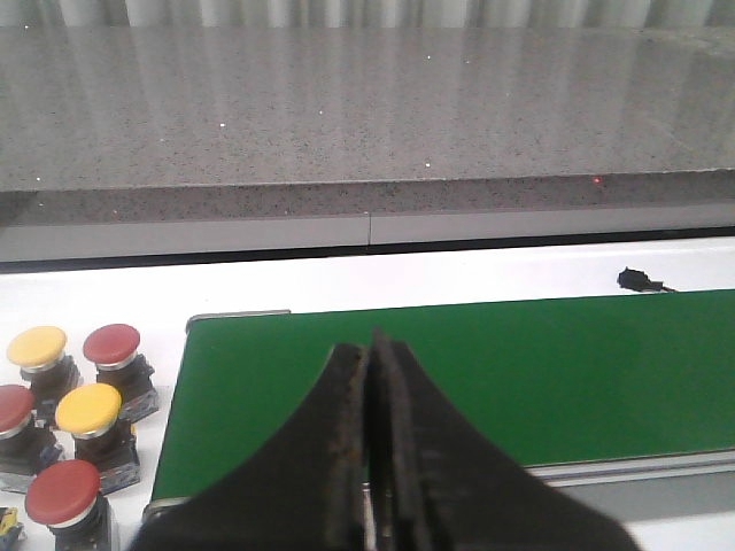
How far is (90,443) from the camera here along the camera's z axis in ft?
1.196

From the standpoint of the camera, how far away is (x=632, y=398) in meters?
0.381

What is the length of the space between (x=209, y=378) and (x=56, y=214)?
0.289 m

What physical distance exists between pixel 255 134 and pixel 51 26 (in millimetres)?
620

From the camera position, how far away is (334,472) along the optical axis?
0.229ft

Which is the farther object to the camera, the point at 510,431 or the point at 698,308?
the point at 698,308

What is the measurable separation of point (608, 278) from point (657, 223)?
4.60 inches

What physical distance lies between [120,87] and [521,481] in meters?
0.829

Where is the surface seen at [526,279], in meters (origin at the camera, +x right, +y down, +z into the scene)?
(0.168, 0.031, 0.600)

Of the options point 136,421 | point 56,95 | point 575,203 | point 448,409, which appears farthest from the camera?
point 56,95

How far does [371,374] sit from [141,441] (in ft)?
1.236

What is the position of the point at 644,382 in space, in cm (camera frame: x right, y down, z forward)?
(19.1, 9.2, 39.2)

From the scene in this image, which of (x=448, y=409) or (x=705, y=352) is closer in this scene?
(x=448, y=409)

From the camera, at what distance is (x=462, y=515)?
0.060 m

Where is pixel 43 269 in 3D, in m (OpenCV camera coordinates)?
(-0.343, 0.020, 0.599)

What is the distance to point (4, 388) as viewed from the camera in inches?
14.68

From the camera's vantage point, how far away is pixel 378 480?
4.12 inches

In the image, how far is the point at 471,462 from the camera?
0.073m

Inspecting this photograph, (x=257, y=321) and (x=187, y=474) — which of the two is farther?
(x=257, y=321)

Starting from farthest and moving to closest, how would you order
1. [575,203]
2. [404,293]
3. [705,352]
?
1. [575,203]
2. [404,293]
3. [705,352]

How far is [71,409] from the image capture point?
1.182 feet

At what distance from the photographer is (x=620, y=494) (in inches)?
14.17

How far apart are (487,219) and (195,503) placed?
589mm
